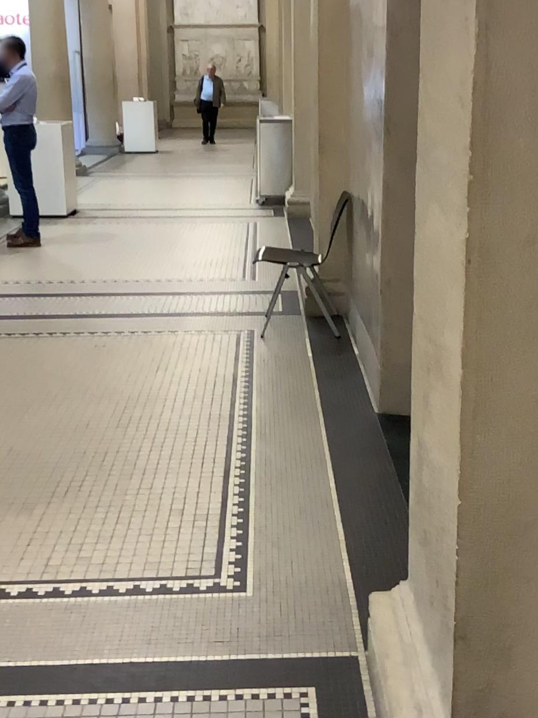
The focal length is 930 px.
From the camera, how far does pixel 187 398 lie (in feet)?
14.5

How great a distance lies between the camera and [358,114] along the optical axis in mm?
4429

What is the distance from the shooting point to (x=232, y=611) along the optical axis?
2726mm

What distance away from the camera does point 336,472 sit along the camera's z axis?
3.62 meters

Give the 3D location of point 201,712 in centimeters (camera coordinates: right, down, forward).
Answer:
(-16, 85, 234)

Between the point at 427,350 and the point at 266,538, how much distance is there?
4.64 ft

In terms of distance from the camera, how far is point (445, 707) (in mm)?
1840

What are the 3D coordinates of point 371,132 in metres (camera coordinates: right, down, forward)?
(0.47, -1.04, 4.21)

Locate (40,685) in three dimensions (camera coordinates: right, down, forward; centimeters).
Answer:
(-58, 83, 245)

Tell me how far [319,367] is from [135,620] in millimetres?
2264

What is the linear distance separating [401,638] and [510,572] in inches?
20.5

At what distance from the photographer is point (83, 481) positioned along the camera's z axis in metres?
3.60

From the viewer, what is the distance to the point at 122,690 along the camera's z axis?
7.97ft

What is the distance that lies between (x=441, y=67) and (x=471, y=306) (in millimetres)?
498

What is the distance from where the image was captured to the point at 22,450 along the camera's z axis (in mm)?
3898

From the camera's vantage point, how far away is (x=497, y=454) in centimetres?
169
